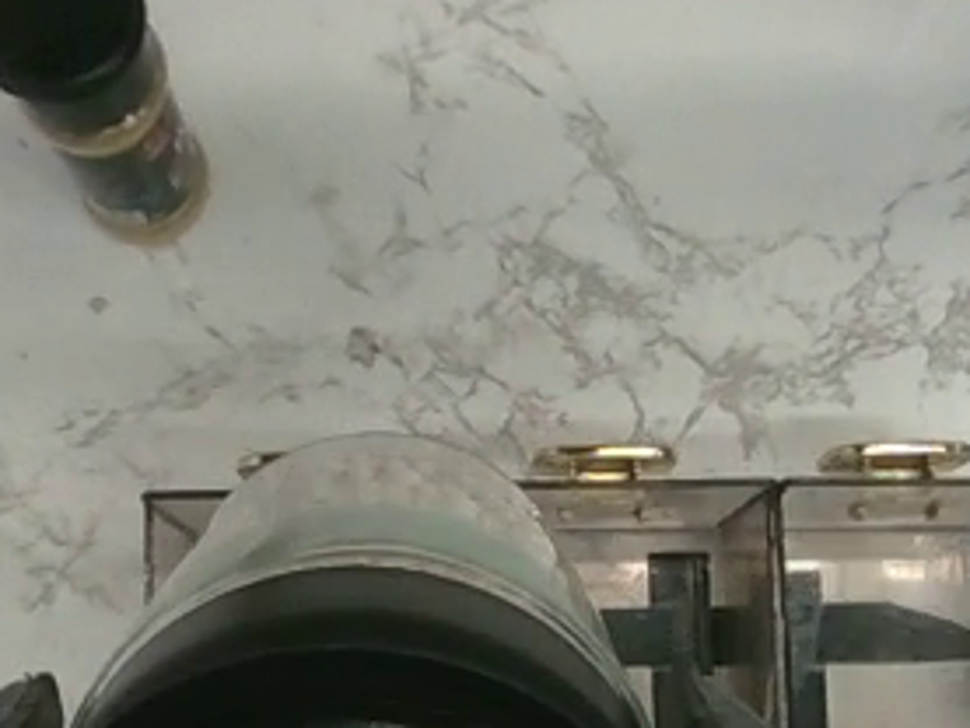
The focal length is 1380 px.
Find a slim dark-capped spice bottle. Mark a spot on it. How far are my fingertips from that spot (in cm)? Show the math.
Where the fingertips would meet: at (369, 712), depth ≈ 14.9 cm
Slim dark-capped spice bottle: at (64, 36), depth ≈ 32.4 cm
Ahead = object depth - fingertip depth = 32.4 - 14.9 = 17.5 cm
Right of the fingertips ≈ -7.4 cm
Down from the fingertips ≈ -13.8 cm
Distance = √(ahead² + right² + down²) = √(17.5² + (-7.4)² + (-13.8)²) = 23.5 cm
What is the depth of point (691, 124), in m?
0.424
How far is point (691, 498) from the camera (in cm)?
38.7
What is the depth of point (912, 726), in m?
0.393
